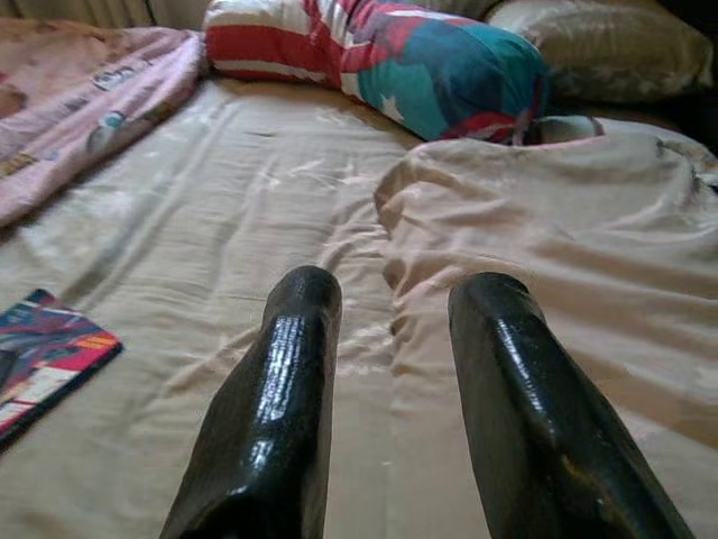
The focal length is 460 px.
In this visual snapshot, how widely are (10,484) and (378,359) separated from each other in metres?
0.35

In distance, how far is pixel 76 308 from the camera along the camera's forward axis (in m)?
0.54

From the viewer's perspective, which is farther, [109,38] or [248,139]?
[109,38]

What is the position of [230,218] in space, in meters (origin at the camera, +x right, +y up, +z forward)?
(-0.198, 0.077, 0.687)

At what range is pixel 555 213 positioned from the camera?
484 mm

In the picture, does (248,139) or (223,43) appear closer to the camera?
(248,139)

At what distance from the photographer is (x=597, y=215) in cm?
47.7

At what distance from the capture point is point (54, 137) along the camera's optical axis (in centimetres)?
80.9

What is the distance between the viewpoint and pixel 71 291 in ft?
1.85

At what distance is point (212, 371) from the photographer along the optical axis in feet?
1.56

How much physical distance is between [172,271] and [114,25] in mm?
1286

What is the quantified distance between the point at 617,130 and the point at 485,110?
0.24 meters

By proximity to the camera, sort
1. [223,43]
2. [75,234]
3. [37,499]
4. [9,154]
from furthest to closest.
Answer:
[223,43] > [9,154] > [75,234] > [37,499]

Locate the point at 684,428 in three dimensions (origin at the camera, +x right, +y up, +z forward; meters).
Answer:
(0.212, -0.104, 0.291)

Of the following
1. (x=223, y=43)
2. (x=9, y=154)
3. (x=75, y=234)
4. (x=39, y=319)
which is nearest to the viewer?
(x=39, y=319)

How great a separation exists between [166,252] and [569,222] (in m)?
0.52

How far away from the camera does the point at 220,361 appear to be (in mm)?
487

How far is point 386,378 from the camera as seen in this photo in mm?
467

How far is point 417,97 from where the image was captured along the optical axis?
0.75 meters

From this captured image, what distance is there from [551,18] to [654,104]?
0.27 m

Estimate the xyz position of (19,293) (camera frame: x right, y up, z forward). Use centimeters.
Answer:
(-42.8, -3.1, 56.2)

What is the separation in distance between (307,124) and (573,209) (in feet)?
1.89
